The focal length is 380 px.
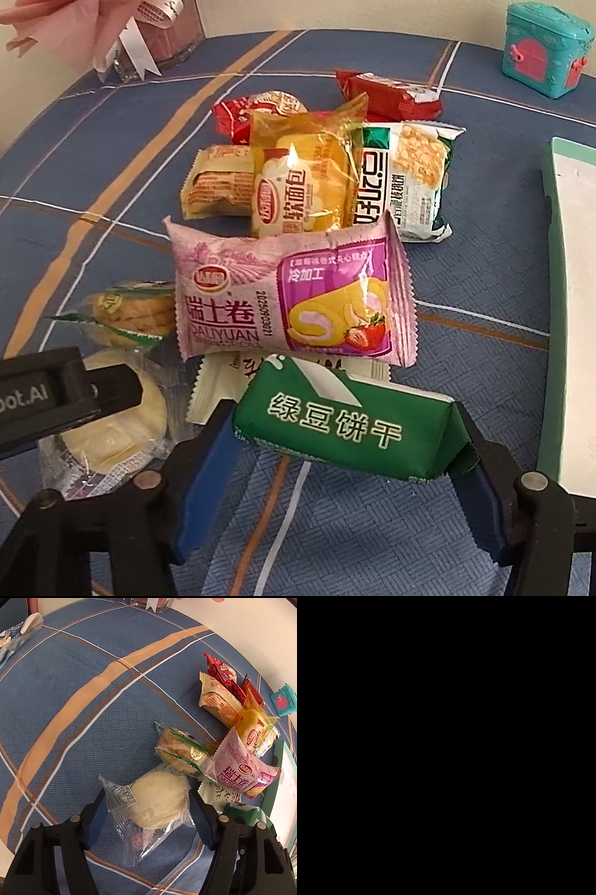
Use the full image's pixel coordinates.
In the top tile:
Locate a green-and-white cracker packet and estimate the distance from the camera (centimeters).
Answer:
(408, 177), 18.3 centimeters

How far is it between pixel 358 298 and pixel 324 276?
0.015 meters

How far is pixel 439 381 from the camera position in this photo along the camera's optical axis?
16.2 cm

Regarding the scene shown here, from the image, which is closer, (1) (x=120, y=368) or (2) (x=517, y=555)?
(2) (x=517, y=555)

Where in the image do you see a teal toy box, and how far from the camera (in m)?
(545,51), 0.236 m

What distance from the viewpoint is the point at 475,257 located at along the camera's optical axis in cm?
19.2

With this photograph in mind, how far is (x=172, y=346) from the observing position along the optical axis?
0.609ft

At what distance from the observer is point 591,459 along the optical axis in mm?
124

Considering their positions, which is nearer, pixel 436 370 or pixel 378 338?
pixel 378 338

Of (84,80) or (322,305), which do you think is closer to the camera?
(322,305)

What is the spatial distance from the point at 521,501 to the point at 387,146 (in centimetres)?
16.9

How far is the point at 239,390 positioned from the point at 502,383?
123mm

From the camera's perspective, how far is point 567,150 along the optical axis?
193 mm

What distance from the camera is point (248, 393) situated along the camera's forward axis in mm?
109

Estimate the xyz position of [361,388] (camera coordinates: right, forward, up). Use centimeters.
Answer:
(1.8, 10.3, -2.6)

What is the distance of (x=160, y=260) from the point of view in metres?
0.234

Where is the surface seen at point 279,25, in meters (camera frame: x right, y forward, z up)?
(-0.038, 0.431, 0.387)

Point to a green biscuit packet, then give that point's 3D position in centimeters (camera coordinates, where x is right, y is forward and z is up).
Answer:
[347,420], at (1.3, 9.9, -3.4)

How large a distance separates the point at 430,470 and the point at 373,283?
0.068 meters

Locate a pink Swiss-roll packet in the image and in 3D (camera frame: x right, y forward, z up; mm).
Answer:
[292,292], at (-2, 132, 2)

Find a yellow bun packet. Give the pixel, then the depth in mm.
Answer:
(305, 177), 167 mm

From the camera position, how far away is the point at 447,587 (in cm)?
11.2
